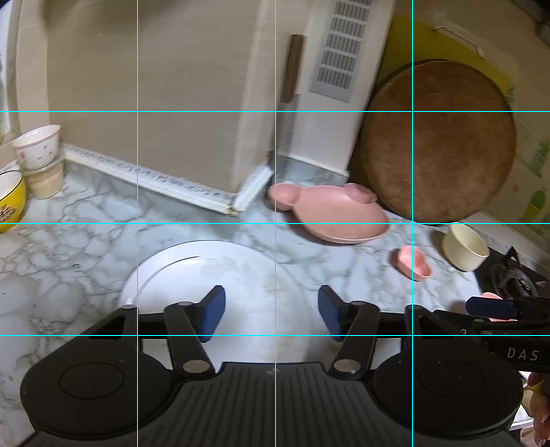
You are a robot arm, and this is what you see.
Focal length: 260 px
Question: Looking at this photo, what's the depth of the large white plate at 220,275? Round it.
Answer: 12 in

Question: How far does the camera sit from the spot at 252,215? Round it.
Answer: 17 in

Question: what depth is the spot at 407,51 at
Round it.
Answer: 16 in

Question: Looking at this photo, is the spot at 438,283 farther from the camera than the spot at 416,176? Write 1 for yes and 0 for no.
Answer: 0

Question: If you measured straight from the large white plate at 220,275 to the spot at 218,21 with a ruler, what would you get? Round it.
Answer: 12 in

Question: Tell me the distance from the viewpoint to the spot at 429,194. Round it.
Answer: 19 in

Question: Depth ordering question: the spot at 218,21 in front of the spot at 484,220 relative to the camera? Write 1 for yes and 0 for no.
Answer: 1

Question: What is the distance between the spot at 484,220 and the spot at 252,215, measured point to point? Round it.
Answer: 27 in

